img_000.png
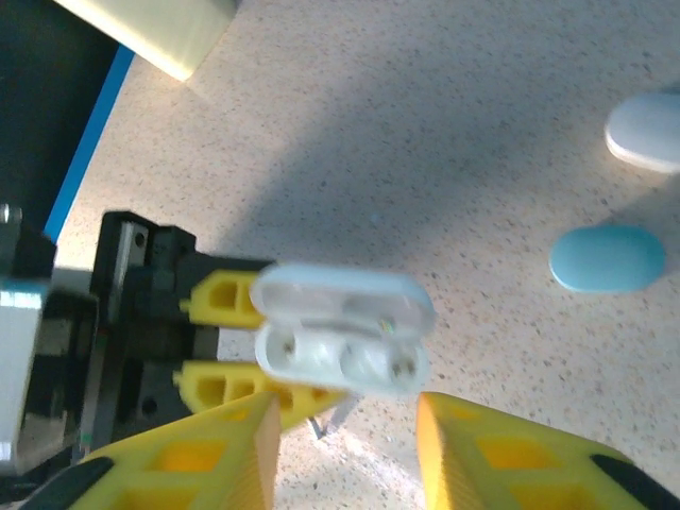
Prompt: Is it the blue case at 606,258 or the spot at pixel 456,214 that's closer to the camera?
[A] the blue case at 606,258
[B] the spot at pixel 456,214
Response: [A] the blue case at 606,258

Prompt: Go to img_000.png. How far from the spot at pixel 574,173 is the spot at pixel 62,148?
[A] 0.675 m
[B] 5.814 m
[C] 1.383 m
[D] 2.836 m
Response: [A] 0.675 m

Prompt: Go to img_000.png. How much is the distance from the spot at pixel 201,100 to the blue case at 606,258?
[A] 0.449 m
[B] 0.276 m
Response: [A] 0.449 m

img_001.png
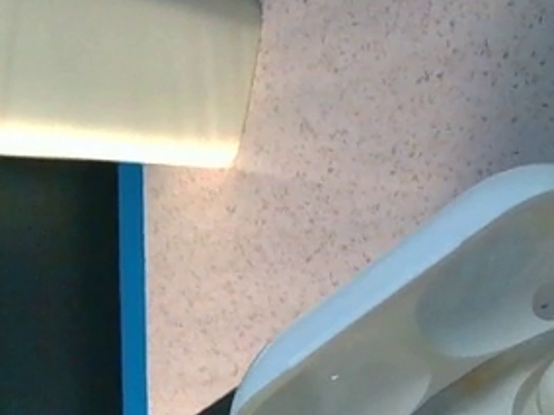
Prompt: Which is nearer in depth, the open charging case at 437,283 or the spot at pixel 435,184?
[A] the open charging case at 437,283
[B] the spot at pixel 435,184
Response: [A] the open charging case at 437,283

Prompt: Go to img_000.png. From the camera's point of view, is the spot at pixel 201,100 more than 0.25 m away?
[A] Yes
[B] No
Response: [A] Yes

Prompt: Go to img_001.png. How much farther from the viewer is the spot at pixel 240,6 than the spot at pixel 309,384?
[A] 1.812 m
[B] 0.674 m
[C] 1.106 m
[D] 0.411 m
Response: [D] 0.411 m

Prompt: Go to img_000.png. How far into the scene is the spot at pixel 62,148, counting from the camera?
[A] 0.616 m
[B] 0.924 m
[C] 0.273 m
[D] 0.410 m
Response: [A] 0.616 m

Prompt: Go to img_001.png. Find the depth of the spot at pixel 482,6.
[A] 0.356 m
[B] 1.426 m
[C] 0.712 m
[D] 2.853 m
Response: [A] 0.356 m

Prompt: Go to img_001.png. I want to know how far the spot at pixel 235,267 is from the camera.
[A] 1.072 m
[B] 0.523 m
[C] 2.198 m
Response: [B] 0.523 m

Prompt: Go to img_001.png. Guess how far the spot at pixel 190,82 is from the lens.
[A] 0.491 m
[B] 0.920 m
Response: [A] 0.491 m

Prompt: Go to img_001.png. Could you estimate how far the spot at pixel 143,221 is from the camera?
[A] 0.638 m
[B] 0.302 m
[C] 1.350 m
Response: [A] 0.638 m

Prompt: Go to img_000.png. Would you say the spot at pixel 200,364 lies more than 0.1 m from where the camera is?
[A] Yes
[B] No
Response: [A] Yes

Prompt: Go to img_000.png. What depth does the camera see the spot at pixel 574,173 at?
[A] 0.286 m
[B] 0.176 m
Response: [A] 0.286 m

